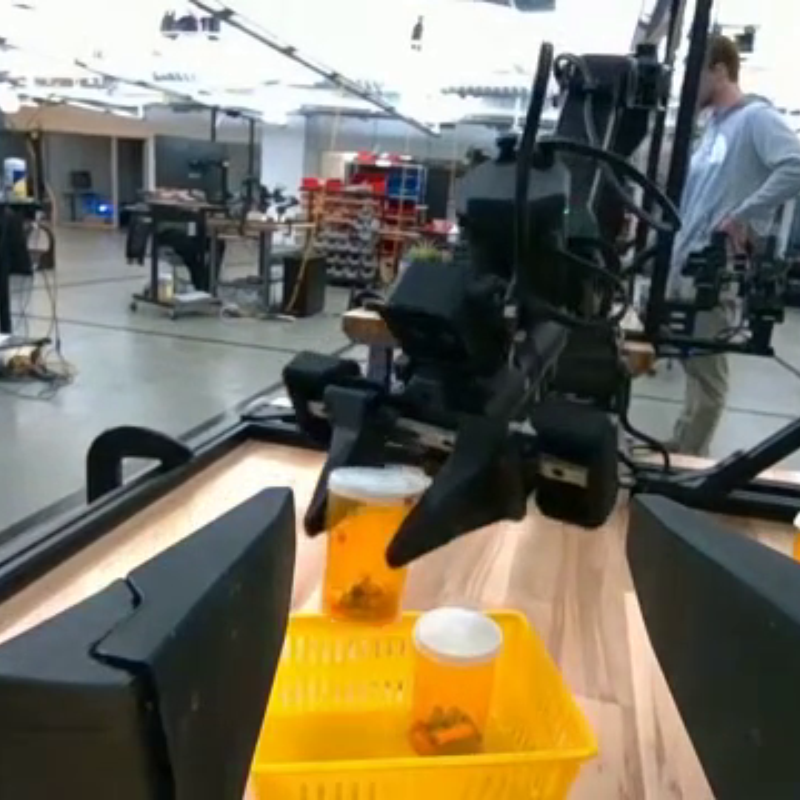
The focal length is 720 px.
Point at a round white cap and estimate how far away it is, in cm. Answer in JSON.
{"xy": [374, 485], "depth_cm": 34.5}
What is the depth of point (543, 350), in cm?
41.0
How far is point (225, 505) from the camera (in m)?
0.672
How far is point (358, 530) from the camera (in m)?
0.348
